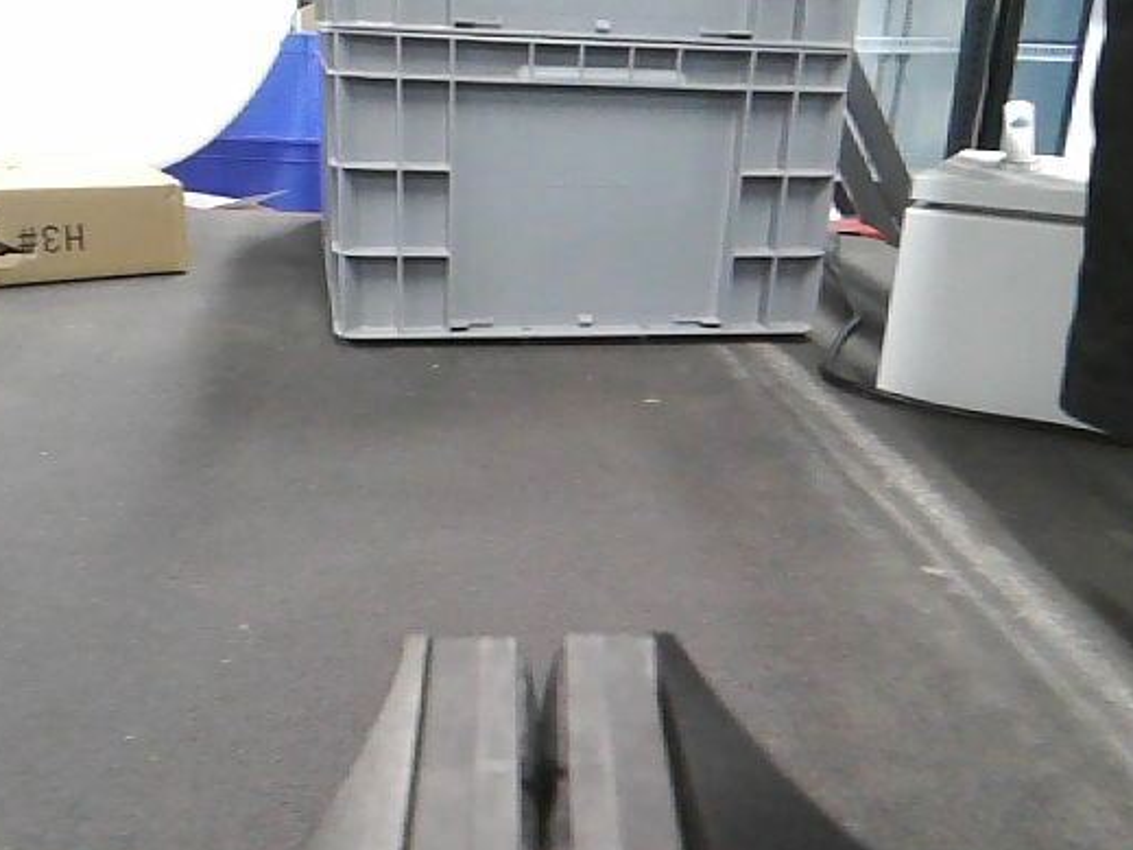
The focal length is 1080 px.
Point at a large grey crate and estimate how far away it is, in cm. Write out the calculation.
Location: (525, 186)
Edge pixels: (328, 184), (830, 184)
Size in pixels = 830 − 328 = 502 px
Real size ≈ 38.3 cm
Distance from the camera = focal length × real size / size in pixels = 1080 × 38.3 / 502 = 82.4 cm
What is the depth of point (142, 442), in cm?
63.3
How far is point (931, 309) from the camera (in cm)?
71.3
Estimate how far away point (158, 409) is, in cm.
68.6
